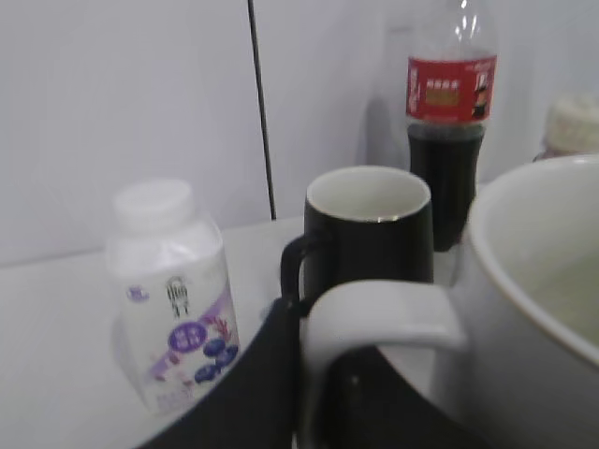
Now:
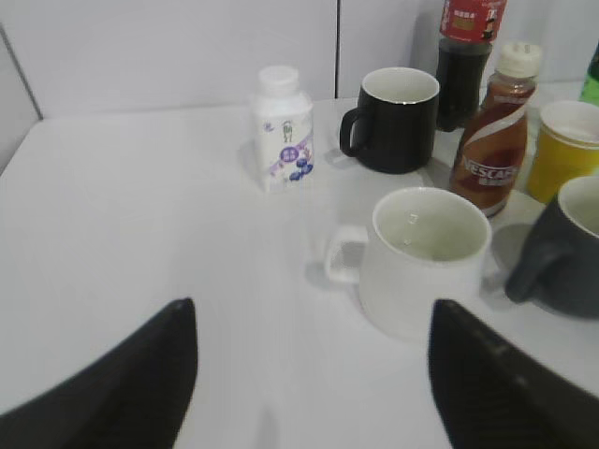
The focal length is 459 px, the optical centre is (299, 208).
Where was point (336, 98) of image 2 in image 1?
[274, 220]
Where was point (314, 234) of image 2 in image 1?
out of view
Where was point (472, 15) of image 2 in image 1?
[453, 84]
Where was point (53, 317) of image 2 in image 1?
out of view
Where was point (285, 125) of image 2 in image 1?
[172, 286]
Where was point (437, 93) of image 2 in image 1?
[428, 199]
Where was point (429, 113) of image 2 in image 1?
[421, 231]
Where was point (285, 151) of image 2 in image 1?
[179, 332]
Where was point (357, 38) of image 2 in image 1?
[292, 138]
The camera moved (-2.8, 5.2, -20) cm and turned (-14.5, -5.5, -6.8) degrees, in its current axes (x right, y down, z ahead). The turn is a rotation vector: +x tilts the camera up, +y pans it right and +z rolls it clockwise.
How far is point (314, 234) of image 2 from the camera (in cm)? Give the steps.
In image 1: out of view, so can't triangulate
Depth ≈ 43.8 cm
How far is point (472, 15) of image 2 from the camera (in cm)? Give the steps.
In image 1: (453, 84)
Lens distortion: small
With the camera's turn undone = (453, 84) rotated by (14.5, 5.5, 6.8) degrees = (547, -35)
Parallax in x = 547 - 472 = 75 px
Pixels from centre = 547 - 299 = 248 px
Depth = (focal length · move right - pixels from centre · move ahead) / parallax = (459 · (-2.8) - 248 · (-20)) / 75 = (-1285.2 - (-4960)) / 75 = 3674.8 / 75 = 49.0 cm
